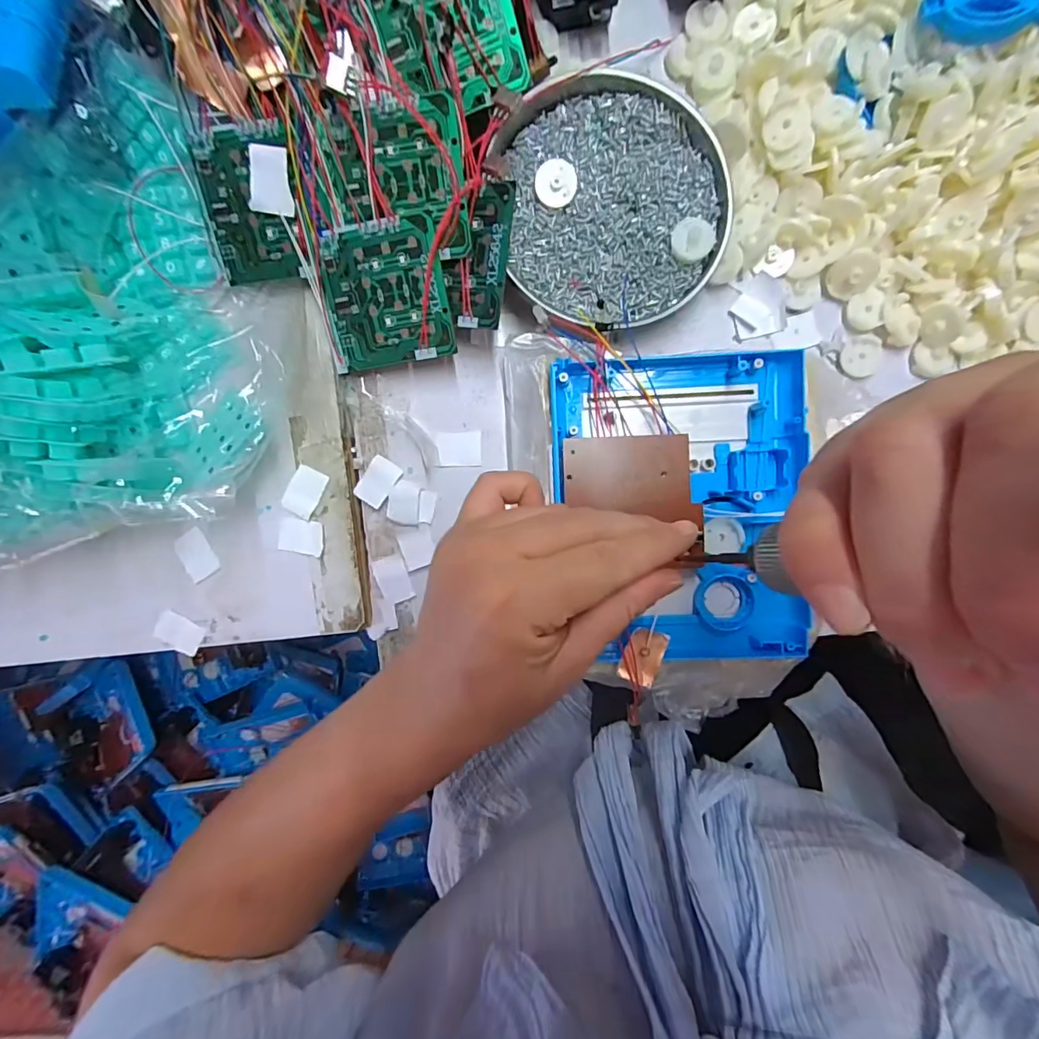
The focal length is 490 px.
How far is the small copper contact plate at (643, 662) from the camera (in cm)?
25.9
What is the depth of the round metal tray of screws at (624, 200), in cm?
27.4
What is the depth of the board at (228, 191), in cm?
26.2
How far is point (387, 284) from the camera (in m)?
0.27
